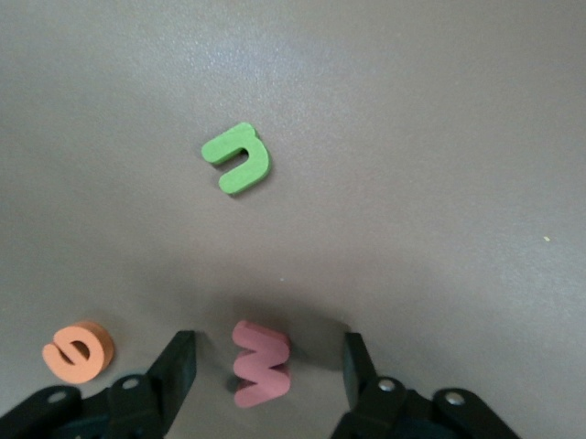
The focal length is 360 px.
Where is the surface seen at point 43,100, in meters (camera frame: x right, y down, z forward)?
(-0.110, -0.053, 0.153)

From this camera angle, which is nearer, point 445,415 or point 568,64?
point 445,415

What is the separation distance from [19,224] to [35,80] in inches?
2.50

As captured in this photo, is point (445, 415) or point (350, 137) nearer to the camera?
point (445, 415)

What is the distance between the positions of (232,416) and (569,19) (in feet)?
0.730

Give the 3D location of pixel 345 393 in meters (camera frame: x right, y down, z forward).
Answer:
(0.022, 0.077, 0.157)

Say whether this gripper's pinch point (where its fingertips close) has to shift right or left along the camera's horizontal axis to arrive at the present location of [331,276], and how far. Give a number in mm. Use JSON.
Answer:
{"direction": "right", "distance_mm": 27}

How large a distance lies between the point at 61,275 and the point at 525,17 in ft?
0.747

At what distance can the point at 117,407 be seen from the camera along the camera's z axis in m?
0.102

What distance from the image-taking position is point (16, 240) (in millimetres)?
157

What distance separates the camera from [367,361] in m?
0.129

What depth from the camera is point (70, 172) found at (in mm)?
155

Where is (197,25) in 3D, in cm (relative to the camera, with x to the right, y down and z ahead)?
(-4.2, -8.3, 14.9)

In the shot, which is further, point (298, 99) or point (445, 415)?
point (298, 99)

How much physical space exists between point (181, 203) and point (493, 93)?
0.140 meters

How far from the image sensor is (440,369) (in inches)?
6.10

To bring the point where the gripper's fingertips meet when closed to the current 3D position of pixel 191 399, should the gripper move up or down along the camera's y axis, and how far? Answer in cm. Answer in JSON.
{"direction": "down", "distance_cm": 2.1}

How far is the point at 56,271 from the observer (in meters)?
0.158

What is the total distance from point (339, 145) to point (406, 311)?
7.7cm

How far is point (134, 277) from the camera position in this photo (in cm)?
15.7

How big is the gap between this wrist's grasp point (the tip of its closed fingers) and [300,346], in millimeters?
16

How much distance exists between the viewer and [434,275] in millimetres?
153

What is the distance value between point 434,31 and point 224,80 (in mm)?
90

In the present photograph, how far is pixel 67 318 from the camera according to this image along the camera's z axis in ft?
0.522

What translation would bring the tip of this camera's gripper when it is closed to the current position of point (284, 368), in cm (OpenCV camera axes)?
(0.6, 0.5, -0.9)
